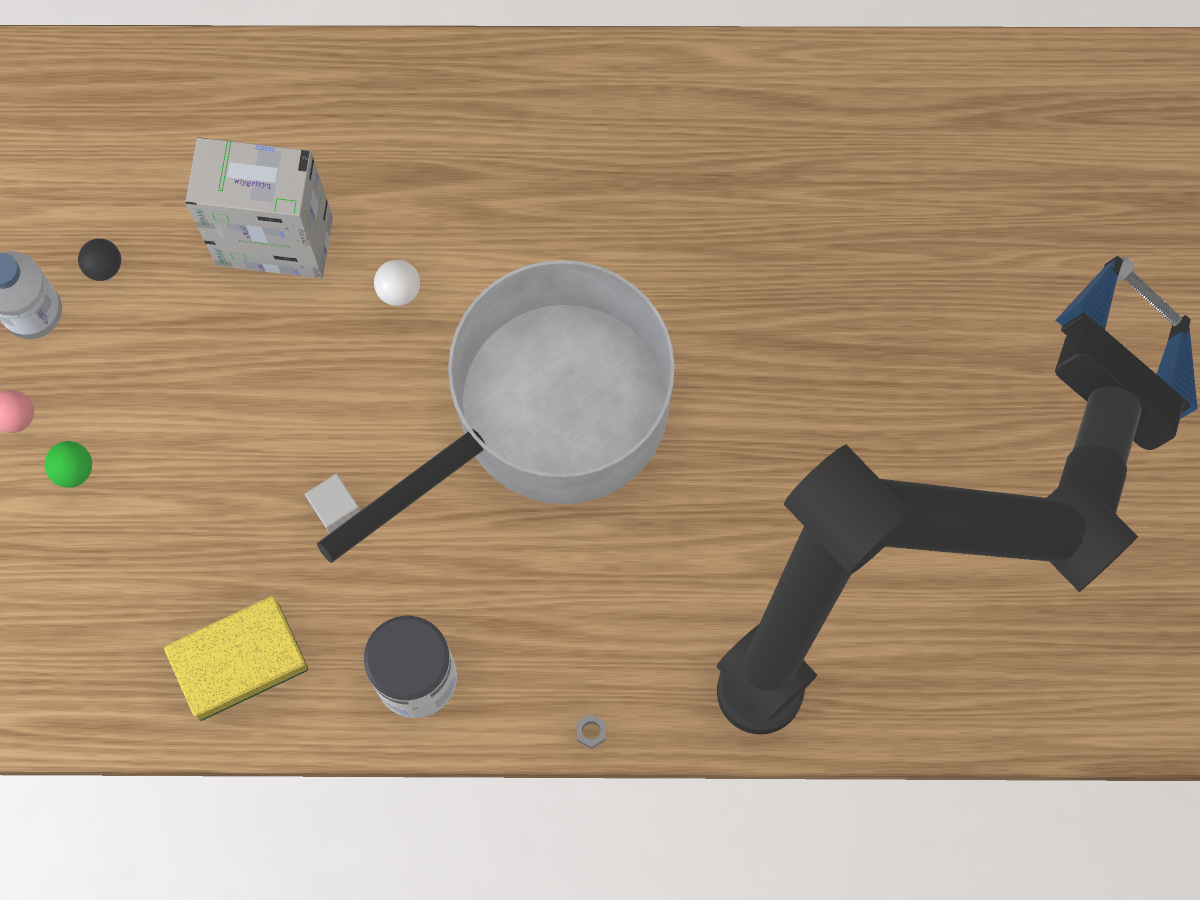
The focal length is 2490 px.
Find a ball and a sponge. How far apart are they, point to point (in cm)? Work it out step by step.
Ball: at (68, 464), depth ≈ 226.0 cm
Sponge: at (235, 658), depth ≈ 222.4 cm
Difference in the image plane ≈ 23.3 cm
Depth difference = 226.0 - 222.4 = 3.6 cm
Distance = √(difference in the image plane² + depth difference²) = √(23.3² + 3.6²) = 23.6 cm
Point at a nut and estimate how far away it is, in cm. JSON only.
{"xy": [589, 721], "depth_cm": 222.6}
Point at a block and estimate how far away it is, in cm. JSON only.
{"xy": [332, 503], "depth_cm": 226.0}
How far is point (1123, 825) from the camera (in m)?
2.835
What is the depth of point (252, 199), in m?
2.183
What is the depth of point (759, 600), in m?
2.265
